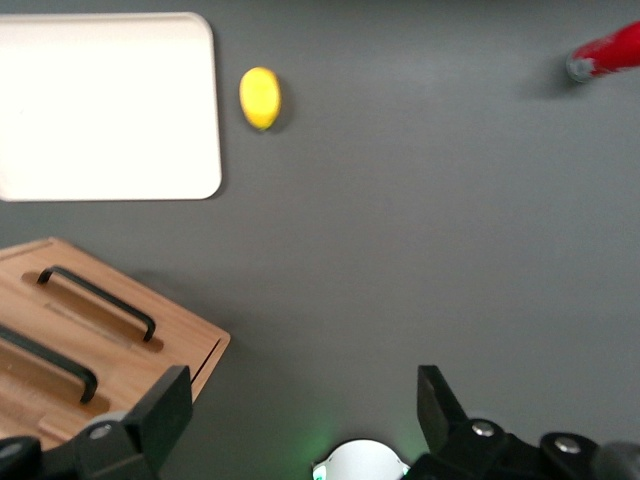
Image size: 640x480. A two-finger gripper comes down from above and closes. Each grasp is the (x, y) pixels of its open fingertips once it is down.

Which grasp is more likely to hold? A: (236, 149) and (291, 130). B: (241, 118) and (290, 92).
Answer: B

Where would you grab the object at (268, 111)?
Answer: [[237, 100], [288, 100]]

